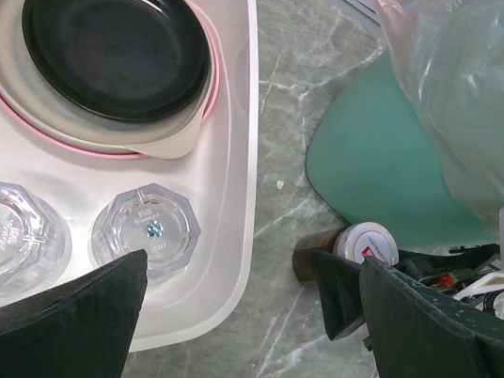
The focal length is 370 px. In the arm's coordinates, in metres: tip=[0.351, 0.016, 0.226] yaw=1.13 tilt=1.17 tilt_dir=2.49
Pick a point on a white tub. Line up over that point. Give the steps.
White tub: at (187, 307)
Where the gripper would land: (161, 284)
Error right in the picture: about 0.018 m
Error up in the picture: about -0.019 m
Picture right, in the arm's axes = (cos(yaw), sin(yaw)) = (cos(1.13), sin(1.13)) = (0.427, 0.904)
Picture up, in the arm's axes = (-sin(yaw), cos(yaw)) = (-0.904, 0.427)
Move = error right * picture right + error up * picture up = 0.018 * (0.427, 0.904) + (-0.019) * (-0.904, 0.427) = (0.025, 0.008) m
Goal = tip + move = (0.351, 0.016) + (0.025, 0.008) = (0.376, 0.024) m
Length of the move = sqrt(0.025^2 + 0.008^2) = 0.026 m
Lined up already (within 0.02 m)? 0.026 >= 0.02, so no
